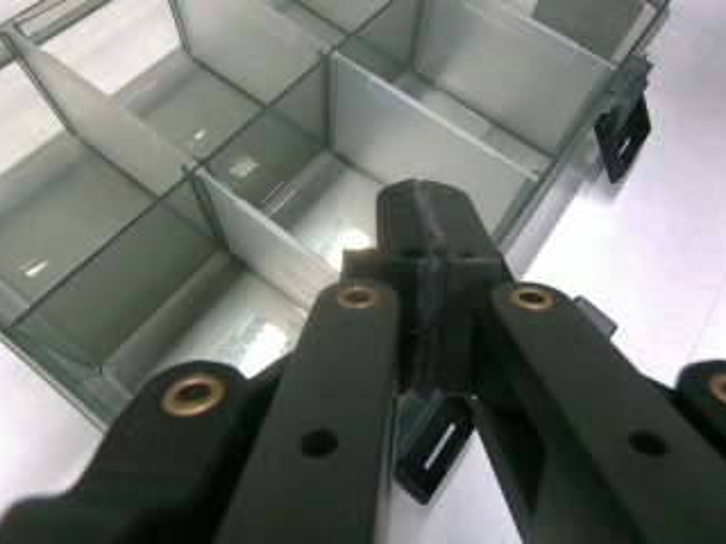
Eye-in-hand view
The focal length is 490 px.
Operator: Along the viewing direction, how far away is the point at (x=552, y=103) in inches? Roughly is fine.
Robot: approx. 6 in
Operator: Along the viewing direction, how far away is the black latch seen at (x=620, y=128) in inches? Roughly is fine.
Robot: approx. 6 in
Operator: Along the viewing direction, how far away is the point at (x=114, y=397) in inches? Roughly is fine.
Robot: approx. 5 in
